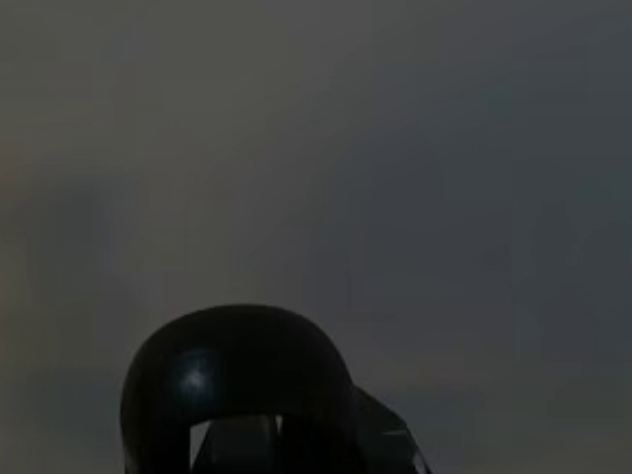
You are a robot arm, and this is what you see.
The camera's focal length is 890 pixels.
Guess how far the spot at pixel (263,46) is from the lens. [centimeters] 28.8 centimetres
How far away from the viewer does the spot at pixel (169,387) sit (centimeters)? 8.0 centimetres
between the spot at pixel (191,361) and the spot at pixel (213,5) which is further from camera The spot at pixel (213,5)
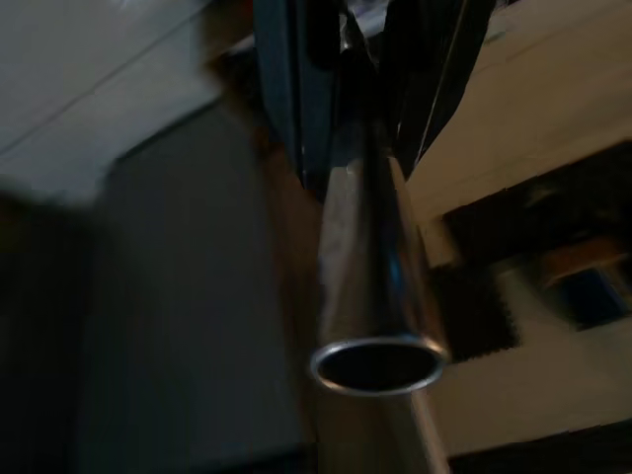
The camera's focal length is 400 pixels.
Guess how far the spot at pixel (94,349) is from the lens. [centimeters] 86.8 centimetres
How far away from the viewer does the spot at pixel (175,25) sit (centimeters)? 79.8 centimetres
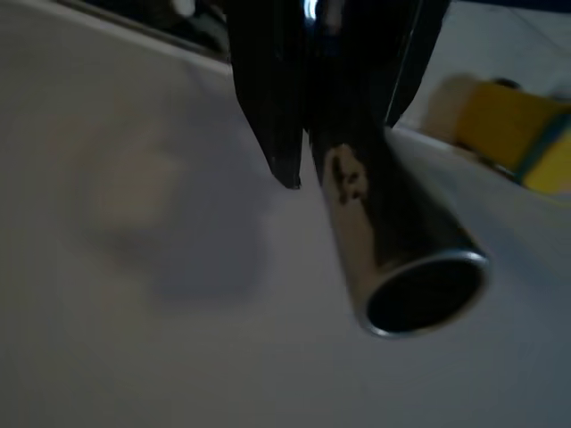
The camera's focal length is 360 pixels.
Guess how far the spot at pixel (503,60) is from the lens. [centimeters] 85.5 centimetres
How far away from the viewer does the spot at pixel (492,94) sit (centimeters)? 84.3 centimetres
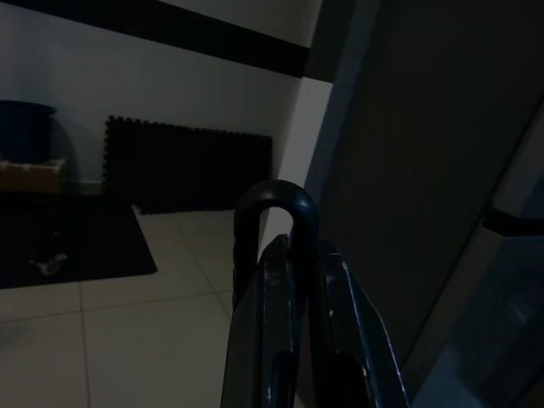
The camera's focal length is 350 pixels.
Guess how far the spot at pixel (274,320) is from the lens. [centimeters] 7.0 centimetres
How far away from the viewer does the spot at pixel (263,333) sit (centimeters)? 6.8 centimetres
